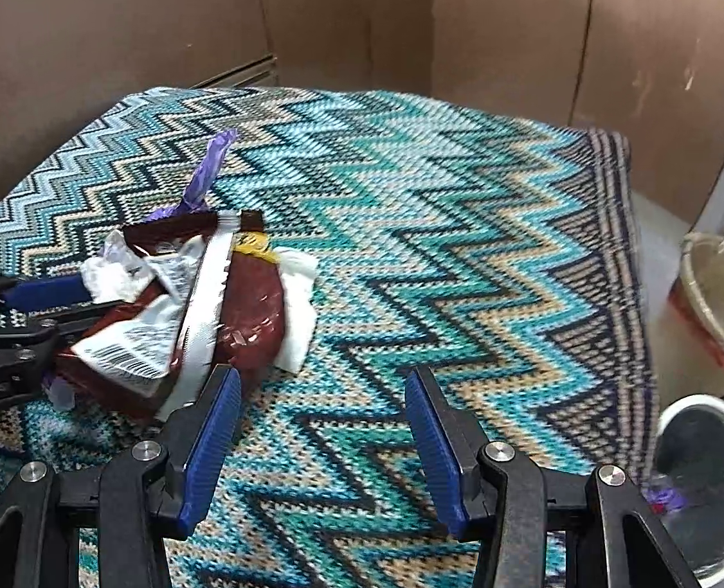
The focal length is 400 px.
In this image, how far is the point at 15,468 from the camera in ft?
0.45

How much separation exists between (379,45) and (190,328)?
0.93m

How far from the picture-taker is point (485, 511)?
0.231 ft

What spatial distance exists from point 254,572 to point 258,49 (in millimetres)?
732

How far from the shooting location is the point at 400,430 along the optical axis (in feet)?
0.55

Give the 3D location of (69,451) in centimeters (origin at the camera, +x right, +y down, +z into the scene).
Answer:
(-14.6, 8.4, 15.0)

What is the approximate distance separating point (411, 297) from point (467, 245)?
0.177 feet

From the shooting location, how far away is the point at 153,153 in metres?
0.32

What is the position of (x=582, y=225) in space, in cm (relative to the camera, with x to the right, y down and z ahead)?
(15.3, -4.4, 24.0)

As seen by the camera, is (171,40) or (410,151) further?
(171,40)

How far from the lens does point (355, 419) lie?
0.17 m

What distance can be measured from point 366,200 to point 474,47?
0.96m

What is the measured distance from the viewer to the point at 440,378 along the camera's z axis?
0.18m

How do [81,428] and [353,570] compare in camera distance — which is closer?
[353,570]

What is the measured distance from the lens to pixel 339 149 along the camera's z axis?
303mm

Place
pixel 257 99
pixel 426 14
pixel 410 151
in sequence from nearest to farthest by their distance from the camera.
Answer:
pixel 410 151, pixel 257 99, pixel 426 14

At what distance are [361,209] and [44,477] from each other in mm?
231

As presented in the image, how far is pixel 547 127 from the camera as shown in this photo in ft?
1.02

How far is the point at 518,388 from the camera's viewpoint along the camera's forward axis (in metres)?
0.17

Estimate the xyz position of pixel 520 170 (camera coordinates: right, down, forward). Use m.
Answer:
(0.124, -0.093, 0.280)

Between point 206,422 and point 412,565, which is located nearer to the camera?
point 206,422

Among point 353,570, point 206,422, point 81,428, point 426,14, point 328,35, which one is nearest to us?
point 206,422

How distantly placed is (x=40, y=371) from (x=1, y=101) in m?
0.47
